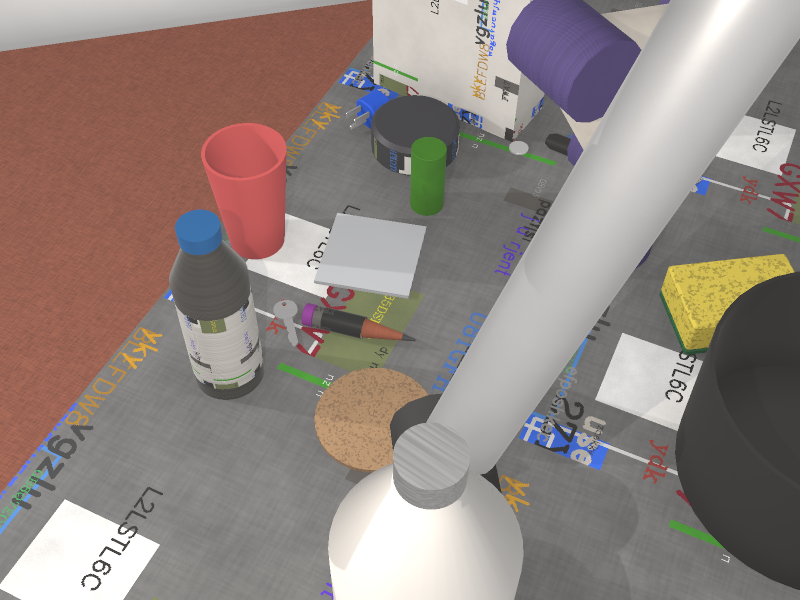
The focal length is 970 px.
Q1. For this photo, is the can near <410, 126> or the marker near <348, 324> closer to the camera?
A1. Weighing the can near <410, 126> against the marker near <348, 324> for camera distance, the nearer is the marker.

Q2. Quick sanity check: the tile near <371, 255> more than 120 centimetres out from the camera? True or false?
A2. false

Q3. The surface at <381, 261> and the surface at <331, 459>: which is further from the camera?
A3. Looking at the surface at <381, 261> and the surface at <331, 459>, the one further back is the surface at <381, 261>.

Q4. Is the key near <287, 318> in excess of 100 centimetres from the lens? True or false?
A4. false

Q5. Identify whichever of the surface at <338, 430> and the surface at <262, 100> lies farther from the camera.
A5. Between the surface at <338, 430> and the surface at <262, 100>, the more distant from the lens is the surface at <262, 100>.

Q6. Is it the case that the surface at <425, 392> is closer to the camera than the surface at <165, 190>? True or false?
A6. true

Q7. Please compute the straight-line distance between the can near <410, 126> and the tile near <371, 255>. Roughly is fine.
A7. The Euclidean distance from the can near <410, 126> to the tile near <371, 255> measures 14 centimetres.

